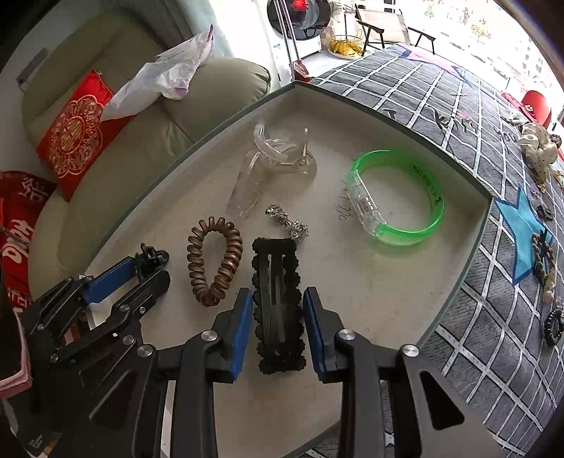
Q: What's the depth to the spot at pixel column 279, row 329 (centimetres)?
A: I'd say 11.0 cm.
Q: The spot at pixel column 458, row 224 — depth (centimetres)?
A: Somewhere near 12.2 cm.
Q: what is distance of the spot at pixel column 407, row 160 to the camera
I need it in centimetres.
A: Somewhere near 14.0 cm.
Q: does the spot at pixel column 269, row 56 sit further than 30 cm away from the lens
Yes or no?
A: Yes
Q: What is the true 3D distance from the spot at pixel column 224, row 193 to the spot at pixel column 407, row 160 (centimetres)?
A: About 15.1 cm apart.
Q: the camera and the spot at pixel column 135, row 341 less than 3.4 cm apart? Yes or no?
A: No
